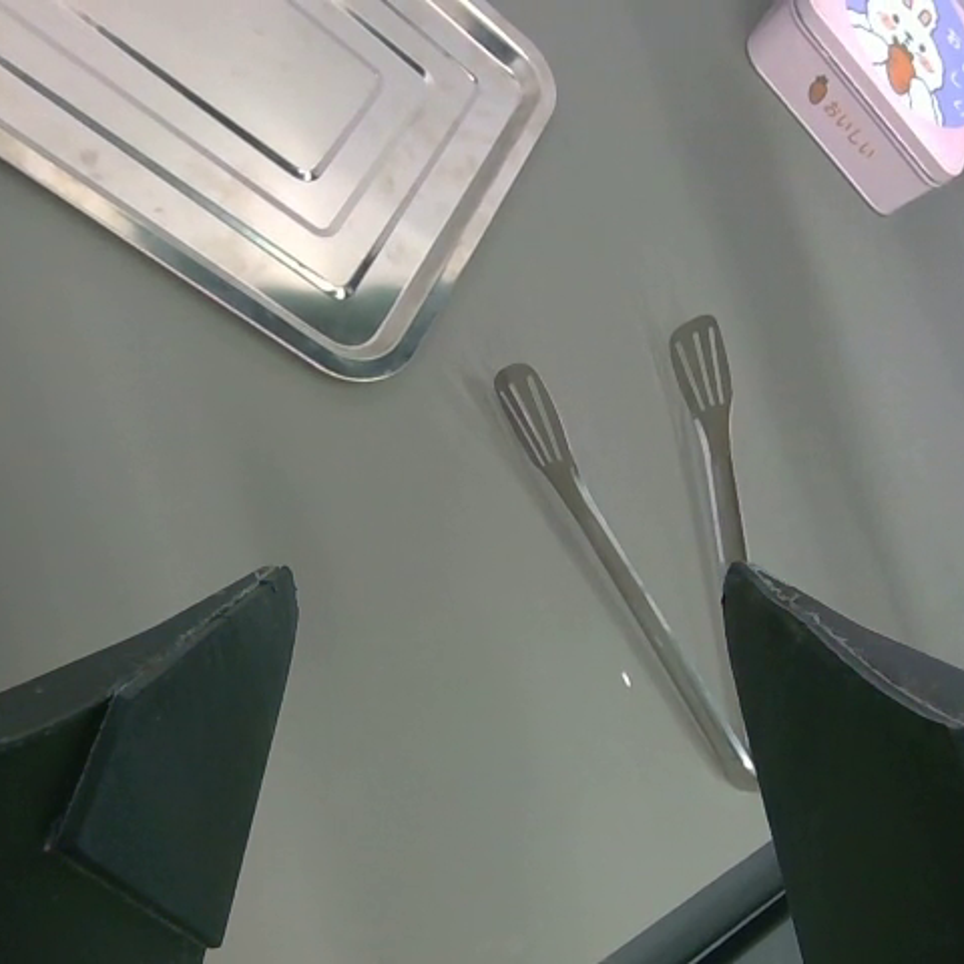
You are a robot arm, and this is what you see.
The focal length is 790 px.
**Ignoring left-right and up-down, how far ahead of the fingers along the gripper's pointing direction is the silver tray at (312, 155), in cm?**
29.8 centimeters or so.

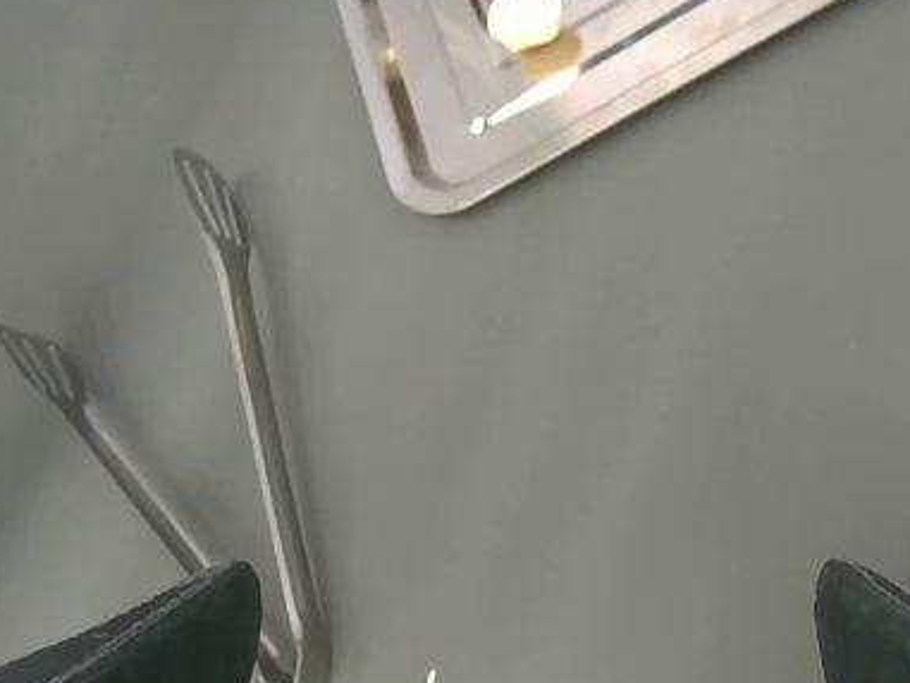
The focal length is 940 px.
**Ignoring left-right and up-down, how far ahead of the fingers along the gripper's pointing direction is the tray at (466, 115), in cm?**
31.9 centimeters or so.

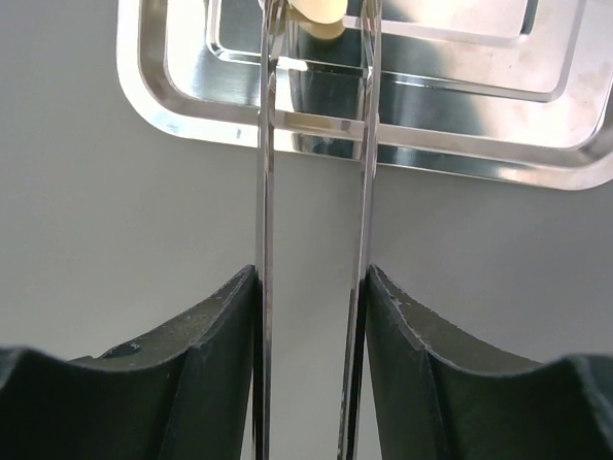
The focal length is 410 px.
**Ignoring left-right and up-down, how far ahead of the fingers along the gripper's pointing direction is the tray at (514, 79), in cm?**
9.9 centimeters or so.

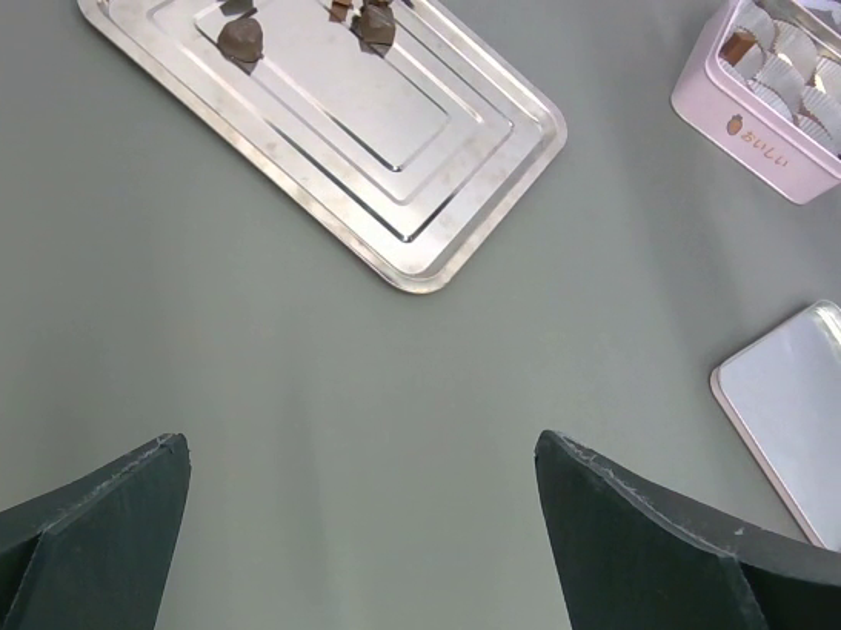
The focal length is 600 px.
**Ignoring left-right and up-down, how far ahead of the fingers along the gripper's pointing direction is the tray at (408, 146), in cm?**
36.5 centimeters or so.

